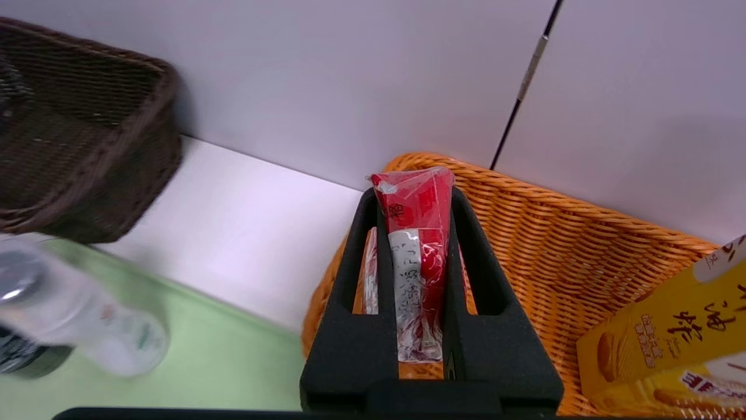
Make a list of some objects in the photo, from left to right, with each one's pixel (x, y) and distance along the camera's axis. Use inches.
white plastic bottle: [44, 298], 7.6 in
dark brown wicker basket: [89, 137], 17.3 in
orange wicker basket: [571, 263], 12.6 in
yellow snack box: [680, 349], 7.5 in

